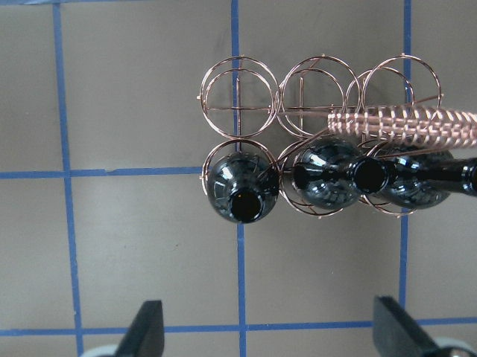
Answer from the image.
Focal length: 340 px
Prompt: How far left or right should I steer the arm to line up with the bottle at pixel 242,182?
Response: Left 11 mm.

Prompt: Tell me how much farther the gripper must advance to line up with the bottle at pixel 242,182.
[A] 208 mm [B] 425 mm [C] 102 mm [D] 870 mm
Response: [C] 102 mm

